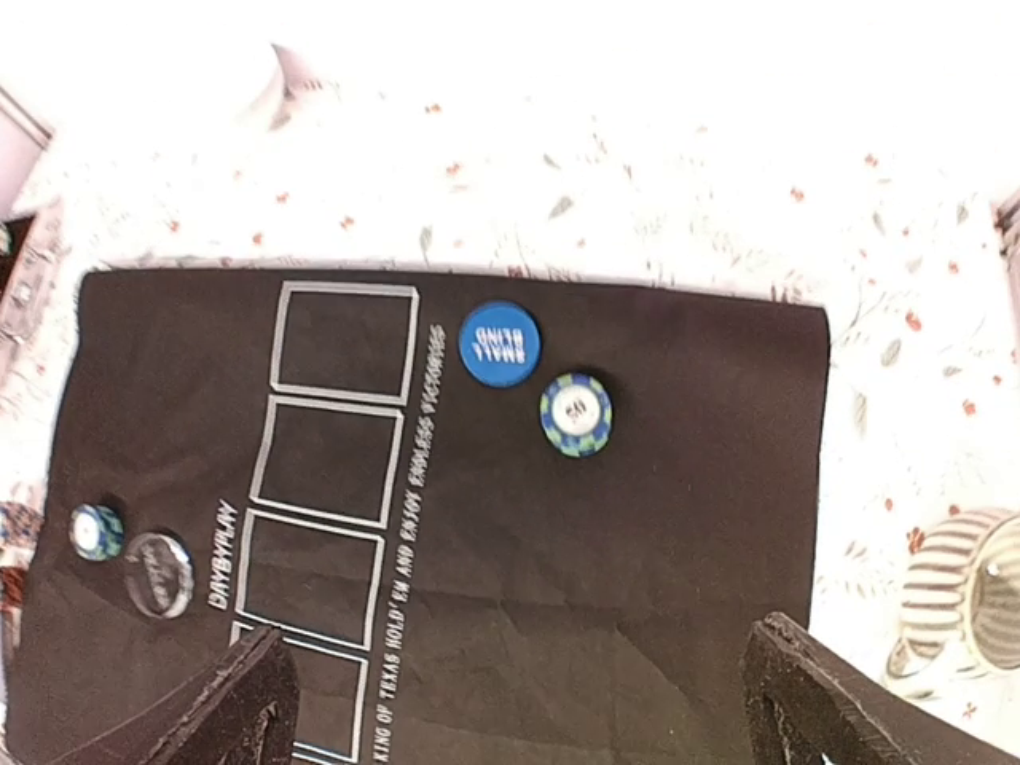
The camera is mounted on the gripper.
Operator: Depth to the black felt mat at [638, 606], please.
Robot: around 28.0 centimeters
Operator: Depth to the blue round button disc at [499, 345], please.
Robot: around 32.6 centimeters
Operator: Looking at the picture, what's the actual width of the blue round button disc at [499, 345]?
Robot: around 4.8 centimeters
